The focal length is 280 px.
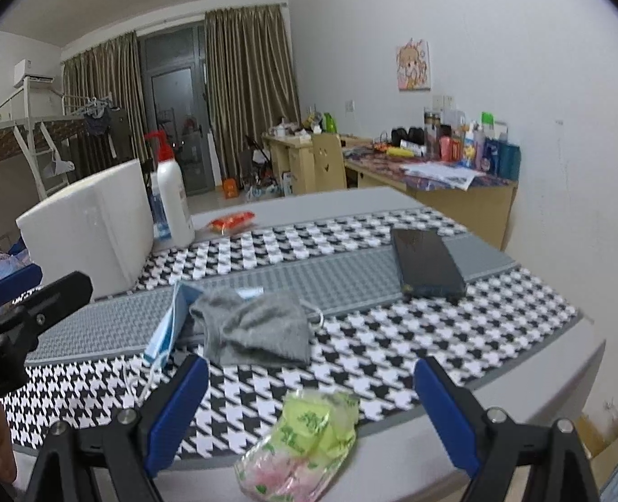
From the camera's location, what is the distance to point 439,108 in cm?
116.8

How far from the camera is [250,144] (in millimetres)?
3083

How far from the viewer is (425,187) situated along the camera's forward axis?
2.263 ft

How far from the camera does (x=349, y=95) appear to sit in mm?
2074

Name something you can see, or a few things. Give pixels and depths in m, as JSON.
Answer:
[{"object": "blue face mask", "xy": [167, 327], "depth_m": 0.217}, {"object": "dark phone", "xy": [426, 263], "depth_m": 0.312}, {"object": "crumpled grey sock", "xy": [254, 324], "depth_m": 0.223}, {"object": "white foam box", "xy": [87, 226], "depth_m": 0.269}]

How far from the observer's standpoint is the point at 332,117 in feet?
8.247

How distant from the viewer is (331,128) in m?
2.499

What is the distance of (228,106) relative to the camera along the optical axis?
325.3 centimetres

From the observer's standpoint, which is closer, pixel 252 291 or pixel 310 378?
pixel 310 378

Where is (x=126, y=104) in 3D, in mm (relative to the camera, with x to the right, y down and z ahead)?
(-2416, -2056, 2747)

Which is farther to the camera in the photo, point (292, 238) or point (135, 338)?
point (292, 238)

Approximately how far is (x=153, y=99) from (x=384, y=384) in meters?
4.246

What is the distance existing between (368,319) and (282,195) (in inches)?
99.52

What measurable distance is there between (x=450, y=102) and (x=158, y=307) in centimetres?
141.4

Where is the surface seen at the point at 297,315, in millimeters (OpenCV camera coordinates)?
(-10, 55, 230)

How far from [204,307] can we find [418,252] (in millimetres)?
262

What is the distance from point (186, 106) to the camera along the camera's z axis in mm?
3230

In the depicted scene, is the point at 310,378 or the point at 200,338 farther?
the point at 200,338
